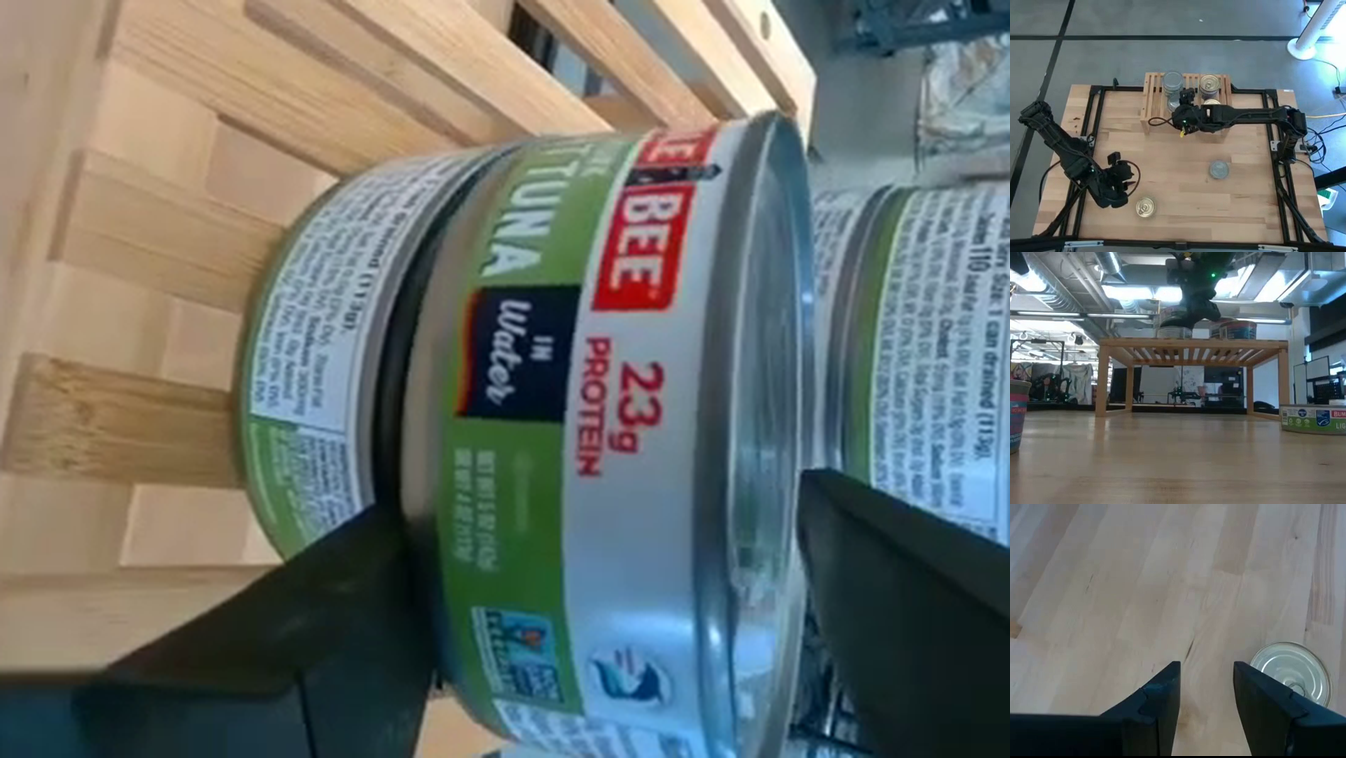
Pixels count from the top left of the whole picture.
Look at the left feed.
- Give me the depth of the surface at (x=891, y=487). In cm, please. A rough figure will do. Reply in plain English.
- The surface at (x=891, y=487) sits about 14 centimeters away.
- What's the additional depth of the surface at (x=982, y=60) compared with the surface at (x=19, y=664)? In cm, please. A rough figure will do. Reply in plain English.
- 335 centimeters more distance.
- Camera distance of the surface at (x=548, y=91)? In cm, please. A rough figure will do. Reply in plain English.
- Roughly 19 centimeters.
- I need to know if the stacked tins seen at (x=565, y=431) is closer than 12 centimeters to the camera.
- Yep.
